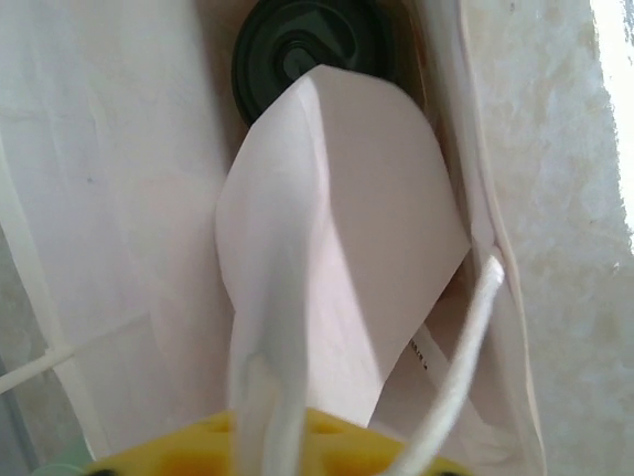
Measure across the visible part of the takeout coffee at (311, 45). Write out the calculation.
True size ≈ 8.1 cm
Edge pixels: (232, 71), (387, 20)
Size in the image = sqrt((387 - 232)^2 + (71 - 20)^2) = 163 px
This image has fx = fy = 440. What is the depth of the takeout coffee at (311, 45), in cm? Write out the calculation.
Distance = focal length * true size / size in the image = 440 * 8.1 / 163 = 21.9 cm
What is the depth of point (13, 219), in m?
0.135
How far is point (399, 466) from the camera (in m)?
0.066
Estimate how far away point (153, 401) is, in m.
0.161
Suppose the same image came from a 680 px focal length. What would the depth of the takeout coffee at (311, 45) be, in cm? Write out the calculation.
Distance = focal length * true size / size in the image = 680 * 8.1 / 163 = 33.8 cm
